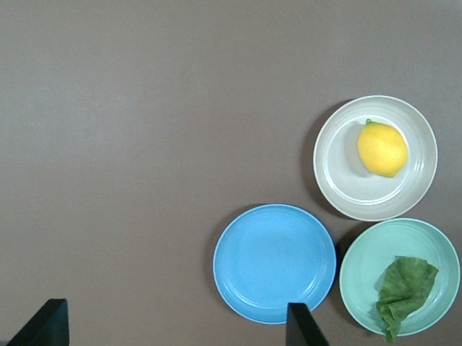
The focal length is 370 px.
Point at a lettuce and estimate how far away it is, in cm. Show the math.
Location: (404, 288)
Edge pixels: (381, 316), (425, 261)
Span in the image = √((425 - 381)² + (316 - 261)²) = 70 px
True span ≈ 11.6 cm
Distance from the camera = focal length × true span / span in the image = 370 × 11.6 / 70 = 61.3 cm
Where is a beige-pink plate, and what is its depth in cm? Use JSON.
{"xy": [338, 186], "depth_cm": 59.8}
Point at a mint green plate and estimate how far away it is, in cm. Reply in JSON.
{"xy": [440, 245], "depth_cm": 60.3}
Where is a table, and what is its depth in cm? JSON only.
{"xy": [174, 325], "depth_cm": 62.8}
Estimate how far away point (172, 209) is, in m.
0.61
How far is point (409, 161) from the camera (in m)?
0.59
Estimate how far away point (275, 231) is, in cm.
60.7
